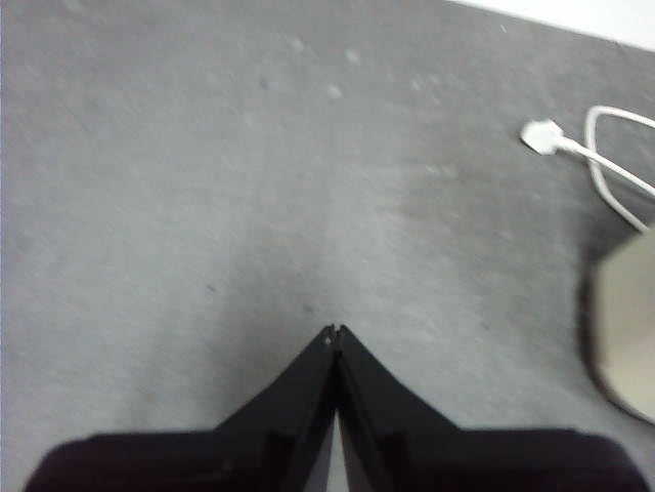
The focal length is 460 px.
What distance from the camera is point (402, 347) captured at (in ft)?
1.13

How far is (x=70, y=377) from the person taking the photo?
28.3 cm

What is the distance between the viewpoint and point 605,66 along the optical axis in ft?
2.13

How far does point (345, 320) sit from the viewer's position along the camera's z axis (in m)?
0.34

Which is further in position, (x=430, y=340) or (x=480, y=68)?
(x=480, y=68)

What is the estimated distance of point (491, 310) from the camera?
382mm

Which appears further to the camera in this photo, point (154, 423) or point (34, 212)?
point (34, 212)

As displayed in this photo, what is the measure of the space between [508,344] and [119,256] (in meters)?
0.30

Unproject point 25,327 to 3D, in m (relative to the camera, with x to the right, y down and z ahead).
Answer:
(-0.194, 0.051, 0.293)

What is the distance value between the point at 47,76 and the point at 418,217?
34.9 cm

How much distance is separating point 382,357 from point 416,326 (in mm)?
39

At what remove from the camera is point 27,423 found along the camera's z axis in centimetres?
26.5

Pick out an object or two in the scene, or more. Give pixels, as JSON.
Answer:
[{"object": "white cable", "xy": [604, 164]}]

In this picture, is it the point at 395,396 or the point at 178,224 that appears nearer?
the point at 395,396

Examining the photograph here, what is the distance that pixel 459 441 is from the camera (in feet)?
0.18

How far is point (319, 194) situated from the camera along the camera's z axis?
40.7cm

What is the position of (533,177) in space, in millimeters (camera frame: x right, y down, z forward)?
(206, -71, 485)

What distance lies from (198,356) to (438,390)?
6.65 inches
